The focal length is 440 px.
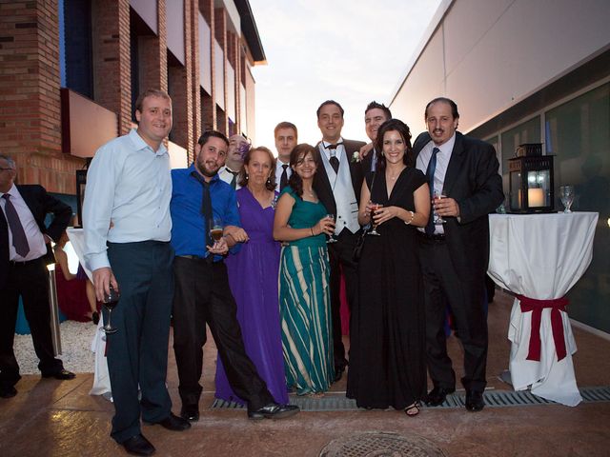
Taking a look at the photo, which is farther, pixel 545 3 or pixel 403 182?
pixel 545 3

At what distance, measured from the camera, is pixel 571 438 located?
272 centimetres

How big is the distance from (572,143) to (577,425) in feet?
12.5

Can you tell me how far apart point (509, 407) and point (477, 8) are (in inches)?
287

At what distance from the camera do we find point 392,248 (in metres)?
3.14

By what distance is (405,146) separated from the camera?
3203 mm

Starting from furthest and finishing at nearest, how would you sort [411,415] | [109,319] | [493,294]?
[493,294], [411,415], [109,319]

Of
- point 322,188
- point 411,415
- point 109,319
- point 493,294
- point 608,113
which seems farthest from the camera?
point 493,294

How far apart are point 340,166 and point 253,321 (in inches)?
60.0

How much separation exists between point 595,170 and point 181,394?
497cm

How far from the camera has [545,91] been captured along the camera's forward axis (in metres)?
5.75

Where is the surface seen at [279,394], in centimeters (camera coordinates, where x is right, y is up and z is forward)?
(-19, -124, 332)

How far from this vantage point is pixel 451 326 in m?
5.69

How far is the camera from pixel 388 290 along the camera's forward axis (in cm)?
313

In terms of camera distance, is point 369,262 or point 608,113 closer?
point 369,262

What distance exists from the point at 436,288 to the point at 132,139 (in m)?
2.38

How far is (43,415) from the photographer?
10.7 ft

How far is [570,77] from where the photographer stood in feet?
17.0

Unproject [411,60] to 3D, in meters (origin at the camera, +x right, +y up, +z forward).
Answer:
(3.50, 5.54, 14.66)

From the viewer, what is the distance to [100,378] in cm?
363

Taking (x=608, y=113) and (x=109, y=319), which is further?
(x=608, y=113)

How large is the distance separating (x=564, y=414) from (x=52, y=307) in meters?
4.37

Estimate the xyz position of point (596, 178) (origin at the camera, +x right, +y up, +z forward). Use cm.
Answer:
(332, 57, 507)
